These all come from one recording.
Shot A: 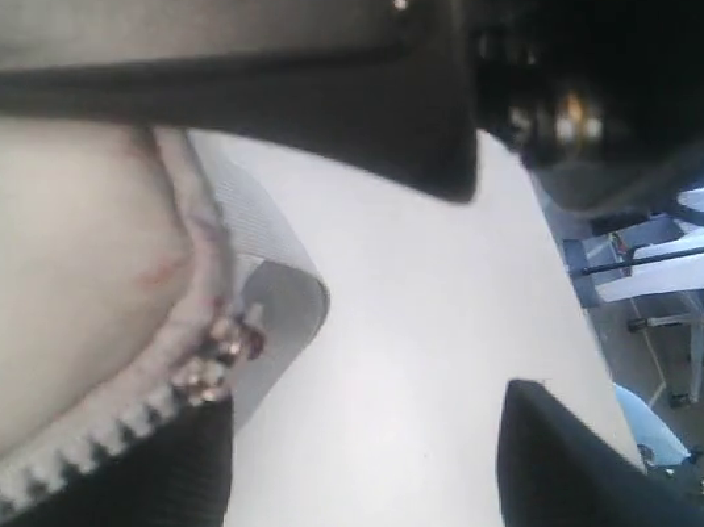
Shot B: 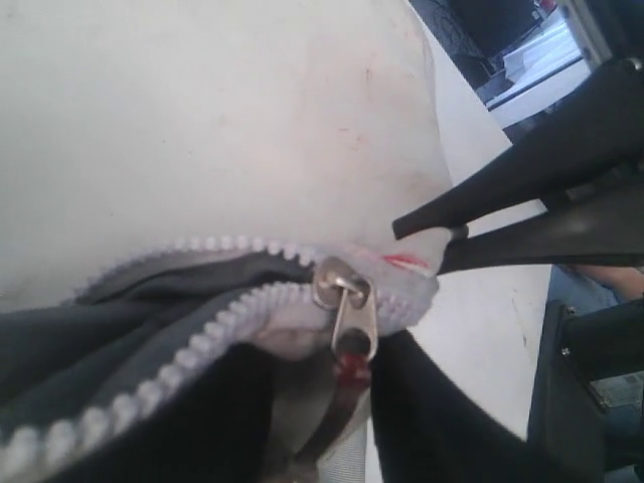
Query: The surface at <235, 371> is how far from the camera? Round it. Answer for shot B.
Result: around 0.09 m
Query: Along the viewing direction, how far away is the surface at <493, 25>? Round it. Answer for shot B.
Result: around 3.37 m
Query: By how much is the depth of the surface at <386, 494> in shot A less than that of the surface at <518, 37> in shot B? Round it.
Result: 3.04 m
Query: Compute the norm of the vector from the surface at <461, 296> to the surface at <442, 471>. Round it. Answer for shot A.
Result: around 0.11 m
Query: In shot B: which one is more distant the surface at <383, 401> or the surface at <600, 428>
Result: the surface at <600, 428>
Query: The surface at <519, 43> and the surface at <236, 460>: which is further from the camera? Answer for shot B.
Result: the surface at <519, 43>
